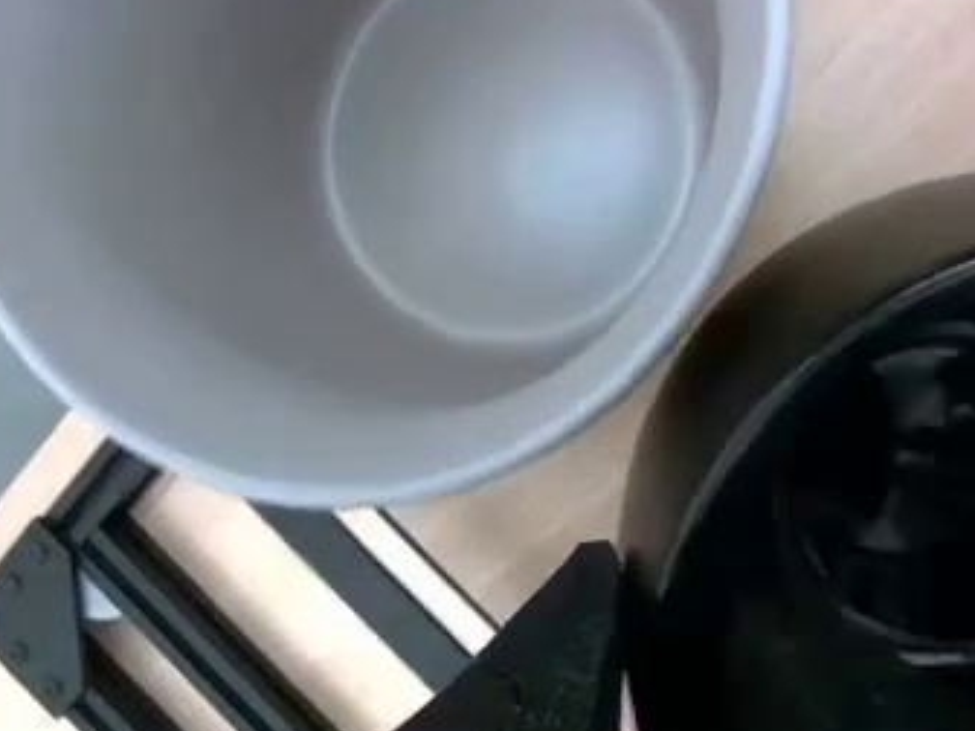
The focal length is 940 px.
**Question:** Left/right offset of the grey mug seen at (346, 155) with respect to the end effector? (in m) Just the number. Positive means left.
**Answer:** 0.057

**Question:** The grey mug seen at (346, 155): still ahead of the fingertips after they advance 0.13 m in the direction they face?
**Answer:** No.

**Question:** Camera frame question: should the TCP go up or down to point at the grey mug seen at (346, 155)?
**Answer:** up

